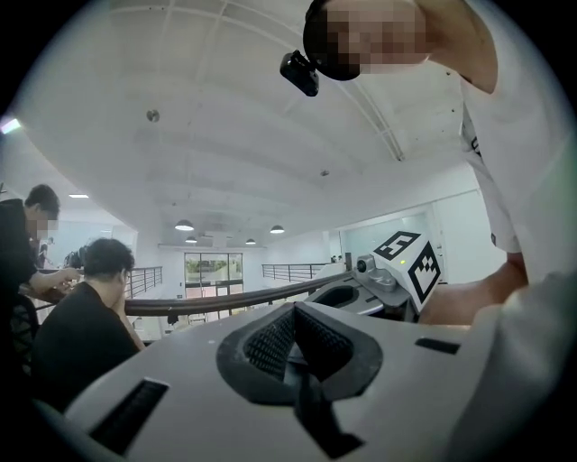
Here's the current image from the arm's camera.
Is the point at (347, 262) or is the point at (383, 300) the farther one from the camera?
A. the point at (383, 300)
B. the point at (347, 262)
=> B
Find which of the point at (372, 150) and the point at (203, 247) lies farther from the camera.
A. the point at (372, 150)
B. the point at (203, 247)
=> B
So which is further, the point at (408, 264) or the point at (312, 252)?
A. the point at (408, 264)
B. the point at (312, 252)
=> B
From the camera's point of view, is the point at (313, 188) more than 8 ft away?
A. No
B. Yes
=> B
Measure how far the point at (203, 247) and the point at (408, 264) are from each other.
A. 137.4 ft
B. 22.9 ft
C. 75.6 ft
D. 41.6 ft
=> B
